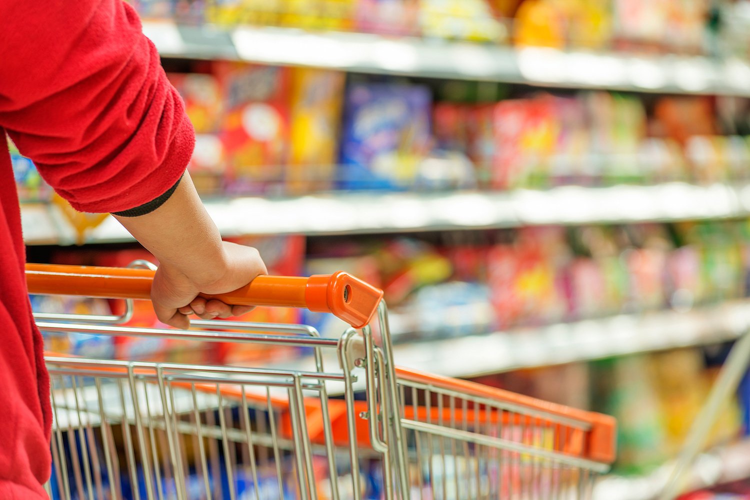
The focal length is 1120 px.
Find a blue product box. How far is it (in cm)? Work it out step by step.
Position in the image: (383, 136)
Endpoints: (364, 189), (401, 85)
Span in the image = √((401 - 364)² + (189 - 85)²) = 110 px
True span ≈ 22.7 cm
Depth = focal length · true span / span in the image = 1120 · 22.7 / 110 = 231.1 cm
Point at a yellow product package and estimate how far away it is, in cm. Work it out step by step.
Position in the image: (313, 128)
Endpoints: (309, 190), (319, 70)
Span in the image = √((319 - 309)² + (190 - 70)²) = 120 px
True span ≈ 23.8 cm
Depth = focal length · true span / span in the image = 1120 · 23.8 / 120 = 222.1 cm
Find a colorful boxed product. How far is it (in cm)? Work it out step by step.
Position in the image: (254, 124)
Endpoints: (253, 64), (256, 192)
Span in the image = √((256 - 253)² + (192 - 64)²) = 128 px
True span ≈ 24.2 cm
Depth = focal length · true span / span in the image = 1120 · 24.2 / 128 = 211.8 cm
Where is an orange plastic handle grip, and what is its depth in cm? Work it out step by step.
Position in the image: (251, 294)
Endpoints: (26, 276), (380, 297)
Span in the image = √((380 - 26)² + (297 - 276)²) = 355 px
True span ≈ 42.4 cm
Depth = focal length · true span / span in the image = 1120 · 42.4 / 355 = 133.8 cm
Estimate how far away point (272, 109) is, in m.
2.174
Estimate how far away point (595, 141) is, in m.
2.682
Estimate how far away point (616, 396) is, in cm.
279.9
